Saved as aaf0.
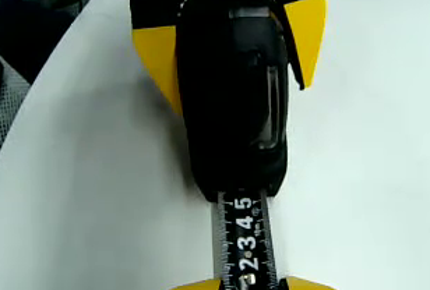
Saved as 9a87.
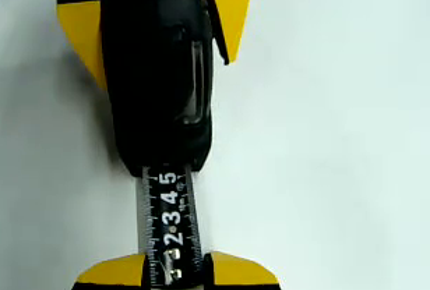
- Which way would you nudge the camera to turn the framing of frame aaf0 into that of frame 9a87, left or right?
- Right.
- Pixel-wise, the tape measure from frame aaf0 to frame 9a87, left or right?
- Left.
